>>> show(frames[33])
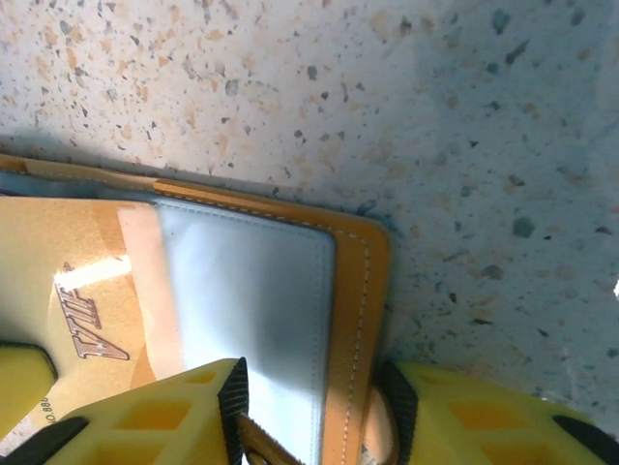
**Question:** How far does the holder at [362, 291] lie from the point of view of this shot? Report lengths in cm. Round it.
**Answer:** 8 cm

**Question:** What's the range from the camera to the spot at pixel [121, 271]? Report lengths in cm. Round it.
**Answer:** 10 cm

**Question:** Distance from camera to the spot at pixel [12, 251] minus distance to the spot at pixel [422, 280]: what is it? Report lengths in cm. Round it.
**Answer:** 3 cm

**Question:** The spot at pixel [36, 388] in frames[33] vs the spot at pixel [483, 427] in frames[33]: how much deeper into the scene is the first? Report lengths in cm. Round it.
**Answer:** 6 cm

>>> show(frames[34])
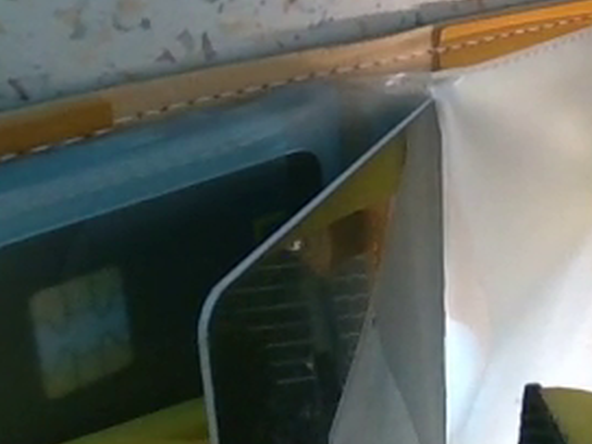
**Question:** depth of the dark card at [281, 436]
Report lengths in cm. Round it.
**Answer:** 9 cm

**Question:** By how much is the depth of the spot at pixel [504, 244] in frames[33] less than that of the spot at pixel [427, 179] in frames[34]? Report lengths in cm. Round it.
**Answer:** 4 cm

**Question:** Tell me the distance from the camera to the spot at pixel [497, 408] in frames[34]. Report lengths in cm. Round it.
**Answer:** 13 cm

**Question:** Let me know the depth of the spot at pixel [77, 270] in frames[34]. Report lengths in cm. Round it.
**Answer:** 9 cm

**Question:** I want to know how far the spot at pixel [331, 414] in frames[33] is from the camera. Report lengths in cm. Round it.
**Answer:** 10 cm

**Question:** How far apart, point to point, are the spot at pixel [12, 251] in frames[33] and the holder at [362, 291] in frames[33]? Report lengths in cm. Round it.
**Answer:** 11 cm

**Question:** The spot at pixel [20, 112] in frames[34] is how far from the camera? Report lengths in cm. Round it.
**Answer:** 8 cm

